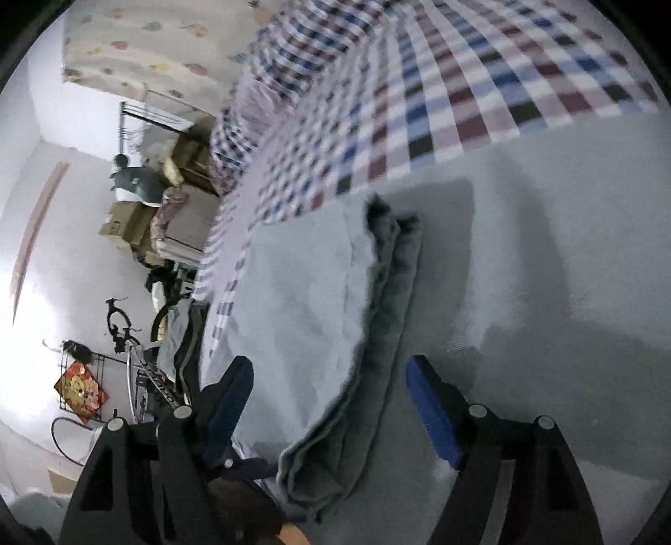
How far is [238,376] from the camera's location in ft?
0.315

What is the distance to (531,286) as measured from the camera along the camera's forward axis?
9.9 cm

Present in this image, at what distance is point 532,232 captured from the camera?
0.103 m

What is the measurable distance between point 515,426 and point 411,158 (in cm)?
20.8

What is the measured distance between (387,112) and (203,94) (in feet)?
4.946

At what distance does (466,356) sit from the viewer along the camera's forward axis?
118mm

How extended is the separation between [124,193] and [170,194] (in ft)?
1.809

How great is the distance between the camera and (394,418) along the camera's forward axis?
137mm

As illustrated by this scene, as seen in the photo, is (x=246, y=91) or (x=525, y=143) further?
(x=246, y=91)

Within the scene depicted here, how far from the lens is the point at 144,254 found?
158.1cm

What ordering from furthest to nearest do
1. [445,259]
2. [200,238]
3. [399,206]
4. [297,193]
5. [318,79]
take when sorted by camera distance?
1. [200,238]
2. [318,79]
3. [297,193]
4. [399,206]
5. [445,259]

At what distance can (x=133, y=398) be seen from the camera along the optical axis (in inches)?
52.59

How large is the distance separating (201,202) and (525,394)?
168.6 centimetres

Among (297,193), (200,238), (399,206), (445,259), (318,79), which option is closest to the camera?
(445,259)

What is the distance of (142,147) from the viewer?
130.7cm

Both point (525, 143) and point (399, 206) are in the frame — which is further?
point (399, 206)

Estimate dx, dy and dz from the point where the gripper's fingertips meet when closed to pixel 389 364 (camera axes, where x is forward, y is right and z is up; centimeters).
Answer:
(1.8, 3.4, -0.7)

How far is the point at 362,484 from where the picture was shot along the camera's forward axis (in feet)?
0.435

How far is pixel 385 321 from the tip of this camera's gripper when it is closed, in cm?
4.6

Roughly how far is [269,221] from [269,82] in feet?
1.675

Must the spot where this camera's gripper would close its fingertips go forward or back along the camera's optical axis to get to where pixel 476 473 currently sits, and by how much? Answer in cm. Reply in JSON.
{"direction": "back", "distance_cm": 8.2}

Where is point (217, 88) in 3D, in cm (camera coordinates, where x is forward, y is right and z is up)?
(103.0, -64.9, 115.4)

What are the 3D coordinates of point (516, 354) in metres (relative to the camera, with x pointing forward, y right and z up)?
(0.097, 0.088, -0.030)

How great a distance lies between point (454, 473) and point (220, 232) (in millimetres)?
958

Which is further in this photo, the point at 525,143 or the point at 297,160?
the point at 297,160

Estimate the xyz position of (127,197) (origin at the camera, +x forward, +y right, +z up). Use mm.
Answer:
(1380, -1507, 692)

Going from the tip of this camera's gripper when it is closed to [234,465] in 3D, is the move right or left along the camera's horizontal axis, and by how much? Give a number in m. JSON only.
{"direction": "left", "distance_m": 0.070}
